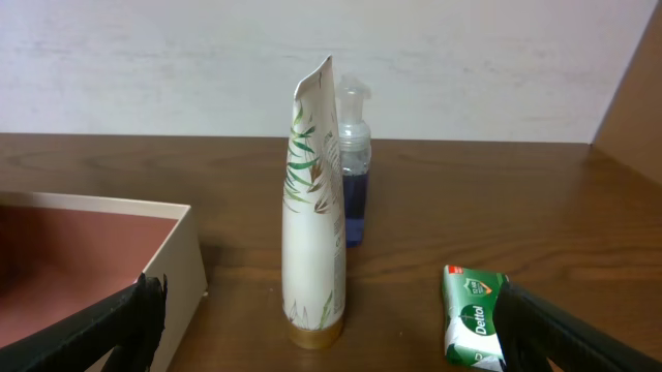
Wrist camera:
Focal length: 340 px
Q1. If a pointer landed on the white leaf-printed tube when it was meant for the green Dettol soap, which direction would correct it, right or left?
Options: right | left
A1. right

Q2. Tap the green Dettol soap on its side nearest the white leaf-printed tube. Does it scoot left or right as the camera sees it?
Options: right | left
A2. right

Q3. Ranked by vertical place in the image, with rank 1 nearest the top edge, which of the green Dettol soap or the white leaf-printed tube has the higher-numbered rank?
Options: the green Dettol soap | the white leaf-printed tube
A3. the green Dettol soap

